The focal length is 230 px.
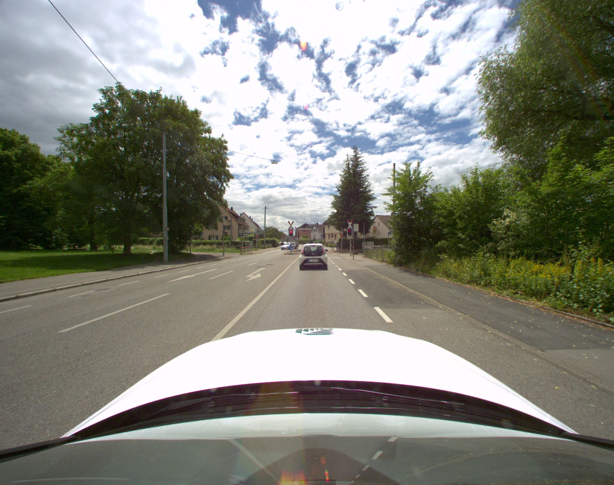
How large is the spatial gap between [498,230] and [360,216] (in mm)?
31153

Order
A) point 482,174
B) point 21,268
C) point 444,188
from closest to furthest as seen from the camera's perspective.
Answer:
point 482,174 < point 444,188 < point 21,268

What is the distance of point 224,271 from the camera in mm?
13108

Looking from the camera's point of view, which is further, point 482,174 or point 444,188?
point 444,188

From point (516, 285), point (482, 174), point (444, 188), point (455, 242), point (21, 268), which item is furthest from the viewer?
point (21, 268)

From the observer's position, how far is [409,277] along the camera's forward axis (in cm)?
942

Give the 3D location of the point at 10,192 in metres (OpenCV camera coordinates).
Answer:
(-33.37, -5.28, 25.49)

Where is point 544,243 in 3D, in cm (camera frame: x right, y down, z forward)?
(657, 6, 648)

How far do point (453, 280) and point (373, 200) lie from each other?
110 feet

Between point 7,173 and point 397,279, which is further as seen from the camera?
point 7,173

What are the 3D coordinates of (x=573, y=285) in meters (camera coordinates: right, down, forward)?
(5.22, 0.88, 4.58)

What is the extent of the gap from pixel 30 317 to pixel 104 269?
10.6 meters

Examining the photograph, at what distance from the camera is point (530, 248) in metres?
6.97

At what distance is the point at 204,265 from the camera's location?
16574 millimetres

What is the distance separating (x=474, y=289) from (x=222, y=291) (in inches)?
296

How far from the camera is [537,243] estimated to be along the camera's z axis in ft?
22.0

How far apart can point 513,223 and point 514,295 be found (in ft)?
8.03

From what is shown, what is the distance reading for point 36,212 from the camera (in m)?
26.8

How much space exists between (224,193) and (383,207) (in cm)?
2012

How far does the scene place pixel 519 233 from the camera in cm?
690

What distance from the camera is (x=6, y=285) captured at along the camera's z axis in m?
8.79

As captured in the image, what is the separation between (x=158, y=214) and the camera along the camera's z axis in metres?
19.0

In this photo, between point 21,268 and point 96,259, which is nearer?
point 21,268
